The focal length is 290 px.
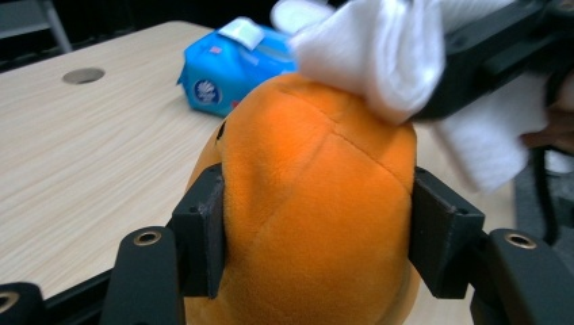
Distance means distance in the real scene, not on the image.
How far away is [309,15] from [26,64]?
2.156 metres

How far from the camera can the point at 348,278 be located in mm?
74

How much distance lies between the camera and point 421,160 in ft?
0.979

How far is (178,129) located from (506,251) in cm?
30.4

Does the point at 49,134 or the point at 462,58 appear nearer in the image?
the point at 462,58

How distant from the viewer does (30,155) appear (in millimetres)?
271

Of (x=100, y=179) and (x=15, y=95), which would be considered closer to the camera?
(x=100, y=179)

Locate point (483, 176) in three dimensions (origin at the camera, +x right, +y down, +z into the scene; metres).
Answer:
(0.071, 0.005, 0.104)

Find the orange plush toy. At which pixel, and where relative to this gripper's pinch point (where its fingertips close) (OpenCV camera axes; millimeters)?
(314, 203), offset (-3, 4, -38)

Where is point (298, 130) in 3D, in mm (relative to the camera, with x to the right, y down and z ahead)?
(3, -8, 78)

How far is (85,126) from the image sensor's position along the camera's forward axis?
30.8cm

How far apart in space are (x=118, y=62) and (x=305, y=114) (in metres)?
0.445

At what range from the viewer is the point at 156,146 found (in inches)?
11.41

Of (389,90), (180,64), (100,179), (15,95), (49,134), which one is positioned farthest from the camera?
(180,64)

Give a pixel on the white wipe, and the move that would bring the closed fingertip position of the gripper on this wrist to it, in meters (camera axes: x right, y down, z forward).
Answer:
(386, 46), offset (0.015, -0.036, -0.039)

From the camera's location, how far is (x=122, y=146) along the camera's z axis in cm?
28.7

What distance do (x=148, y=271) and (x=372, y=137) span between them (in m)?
0.061

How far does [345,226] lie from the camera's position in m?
0.075

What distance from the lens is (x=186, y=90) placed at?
1.058ft
